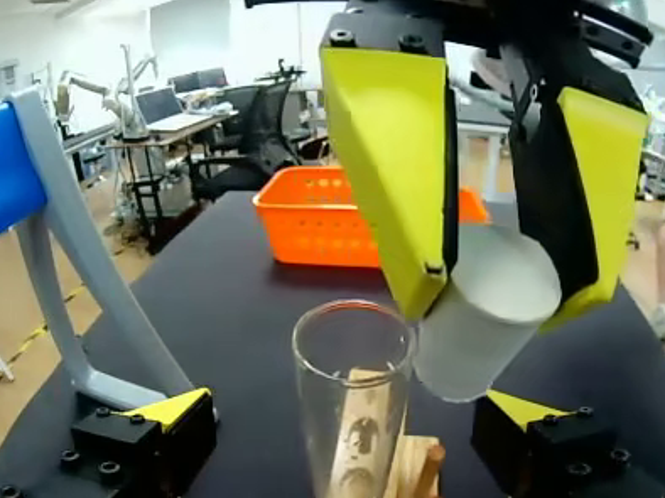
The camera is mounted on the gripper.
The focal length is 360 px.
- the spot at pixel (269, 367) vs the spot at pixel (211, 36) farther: the spot at pixel (211, 36)
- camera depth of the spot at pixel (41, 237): 8 inches
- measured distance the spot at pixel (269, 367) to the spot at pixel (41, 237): 9 inches
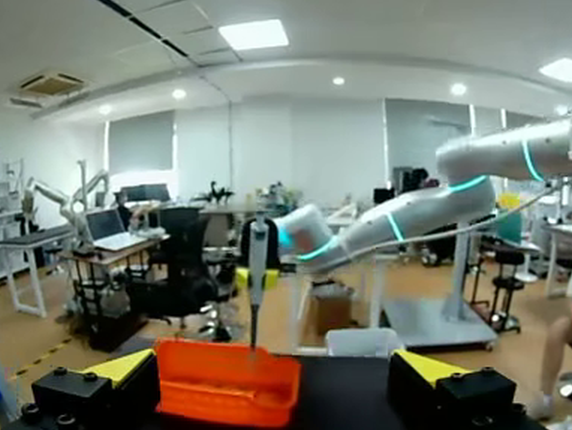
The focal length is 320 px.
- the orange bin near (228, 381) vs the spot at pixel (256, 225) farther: the orange bin near (228, 381)
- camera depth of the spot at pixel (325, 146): 201 inches
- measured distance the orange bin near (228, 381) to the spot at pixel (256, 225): 14 inches
